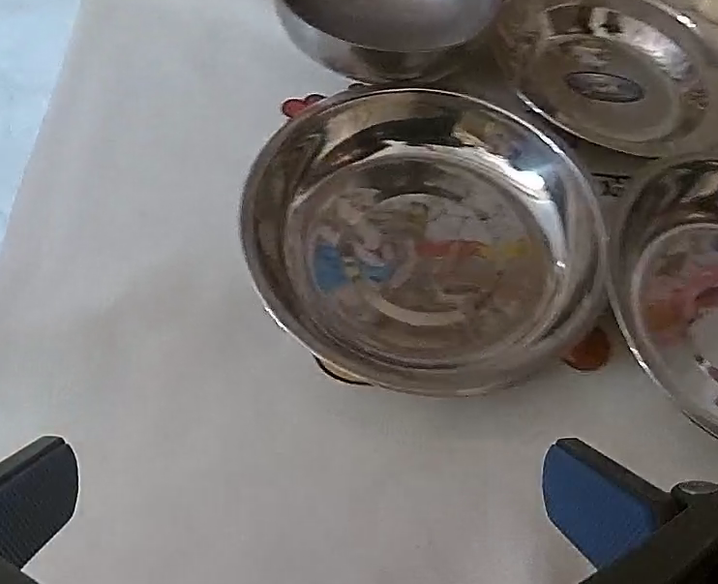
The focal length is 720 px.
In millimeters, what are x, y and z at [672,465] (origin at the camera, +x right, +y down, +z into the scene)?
(137, 76, 285)

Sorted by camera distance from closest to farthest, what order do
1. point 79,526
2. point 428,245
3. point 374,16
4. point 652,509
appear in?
1. point 652,509
2. point 79,526
3. point 428,245
4. point 374,16

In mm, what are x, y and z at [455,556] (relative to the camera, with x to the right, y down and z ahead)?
(38, 103, 264)

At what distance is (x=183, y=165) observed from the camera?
0.36 m

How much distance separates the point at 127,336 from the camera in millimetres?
303

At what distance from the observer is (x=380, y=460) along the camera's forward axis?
283 millimetres

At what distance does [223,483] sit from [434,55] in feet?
0.73

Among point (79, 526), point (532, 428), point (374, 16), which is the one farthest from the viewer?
point (374, 16)

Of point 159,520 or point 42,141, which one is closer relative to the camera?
point 159,520

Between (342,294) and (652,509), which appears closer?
(652,509)

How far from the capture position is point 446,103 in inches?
13.84

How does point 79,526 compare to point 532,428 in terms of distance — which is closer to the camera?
point 79,526

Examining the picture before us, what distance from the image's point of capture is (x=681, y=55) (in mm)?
404

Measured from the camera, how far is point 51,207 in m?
0.34

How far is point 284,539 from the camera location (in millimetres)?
263

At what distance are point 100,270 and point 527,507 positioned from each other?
218 millimetres

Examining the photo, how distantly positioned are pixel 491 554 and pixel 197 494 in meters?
0.12

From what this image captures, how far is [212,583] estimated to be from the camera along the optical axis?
252 millimetres

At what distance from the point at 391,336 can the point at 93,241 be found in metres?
0.15

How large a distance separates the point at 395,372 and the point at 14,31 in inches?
15.57

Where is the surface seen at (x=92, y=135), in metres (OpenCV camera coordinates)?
(-0.144, -0.085, 0.363)

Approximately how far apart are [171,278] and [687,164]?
0.862 ft

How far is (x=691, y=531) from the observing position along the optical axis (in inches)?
3.29
